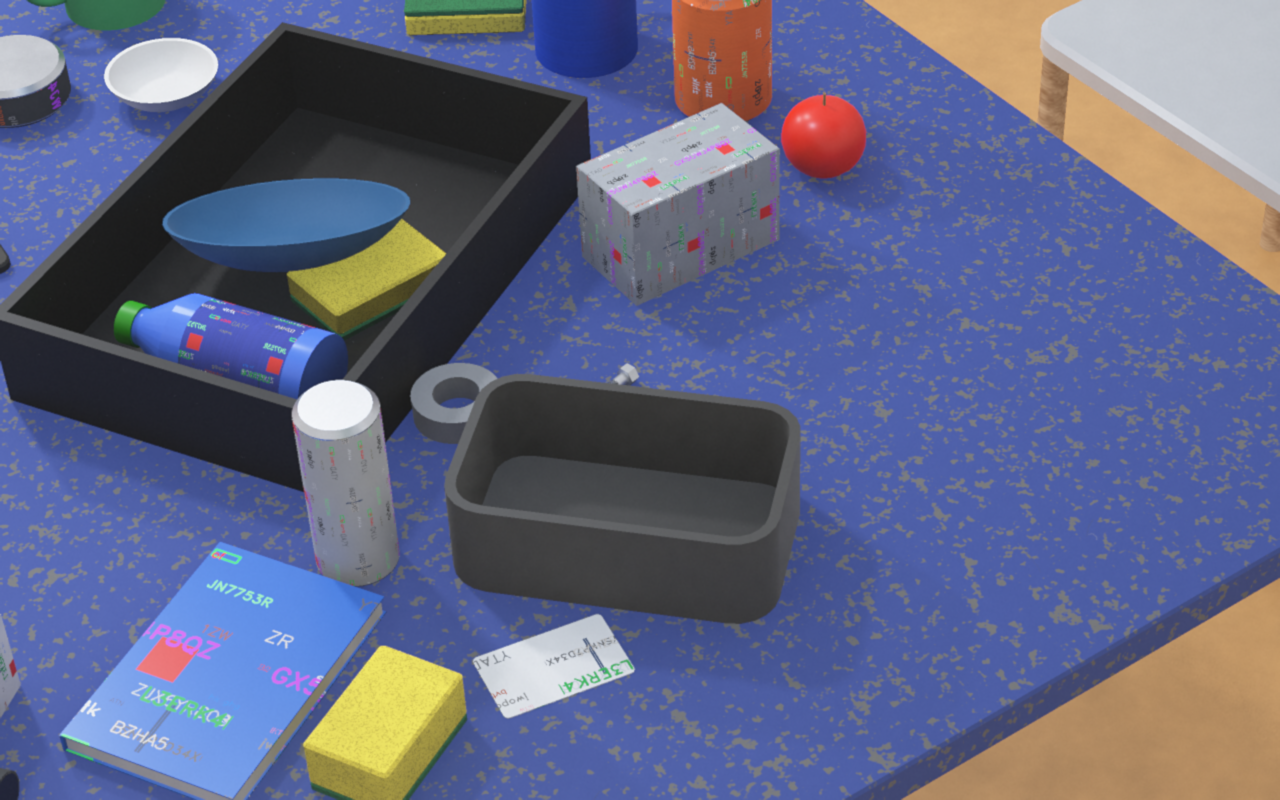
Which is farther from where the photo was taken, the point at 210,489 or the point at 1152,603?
the point at 210,489

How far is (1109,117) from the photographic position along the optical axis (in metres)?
3.281

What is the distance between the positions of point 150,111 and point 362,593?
57.2cm

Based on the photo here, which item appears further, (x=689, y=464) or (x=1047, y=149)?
(x=1047, y=149)

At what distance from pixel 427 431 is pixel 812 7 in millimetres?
580

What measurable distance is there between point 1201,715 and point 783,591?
3.387ft

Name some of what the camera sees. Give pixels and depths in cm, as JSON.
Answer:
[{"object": "sponge", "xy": [386, 729], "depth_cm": 150.7}, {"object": "bottle", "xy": [235, 343], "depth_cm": 173.5}]

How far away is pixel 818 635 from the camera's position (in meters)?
1.606

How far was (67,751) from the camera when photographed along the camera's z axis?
1.556m

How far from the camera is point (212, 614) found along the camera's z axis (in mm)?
1617

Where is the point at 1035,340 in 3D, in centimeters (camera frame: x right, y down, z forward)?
(27.3, -4.1, 180.6)

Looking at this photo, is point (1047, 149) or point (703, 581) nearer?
point (703, 581)

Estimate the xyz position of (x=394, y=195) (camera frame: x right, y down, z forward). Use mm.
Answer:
(-176, -146, 1871)

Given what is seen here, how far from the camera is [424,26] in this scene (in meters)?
2.106

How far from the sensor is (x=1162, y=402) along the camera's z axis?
1.754 metres

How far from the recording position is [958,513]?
1.681m

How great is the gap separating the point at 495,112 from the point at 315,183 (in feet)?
0.479

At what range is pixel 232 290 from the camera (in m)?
1.872
